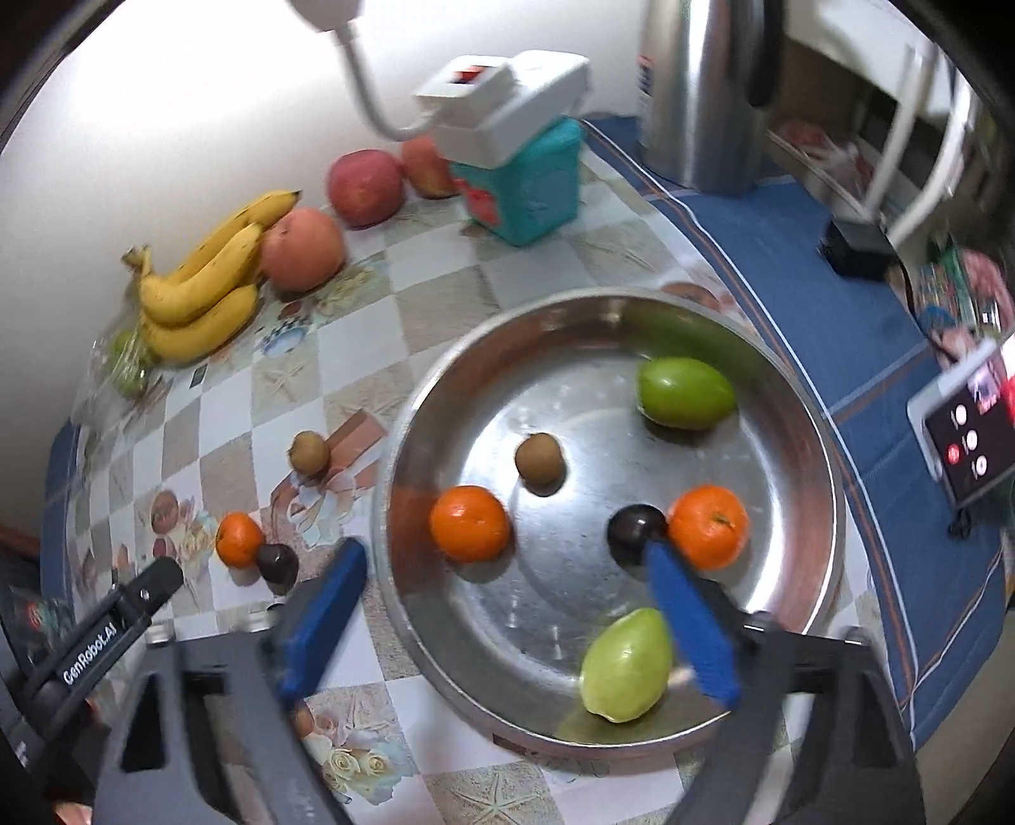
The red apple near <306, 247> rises 56 millimetres from the work surface.
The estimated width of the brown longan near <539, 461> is 23 millimetres.
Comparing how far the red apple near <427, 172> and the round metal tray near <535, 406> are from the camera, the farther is the red apple.
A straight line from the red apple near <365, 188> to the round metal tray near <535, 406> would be 238 millimetres long.
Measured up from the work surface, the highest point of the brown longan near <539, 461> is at 21 millimetres.
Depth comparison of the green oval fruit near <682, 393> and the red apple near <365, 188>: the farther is the red apple.
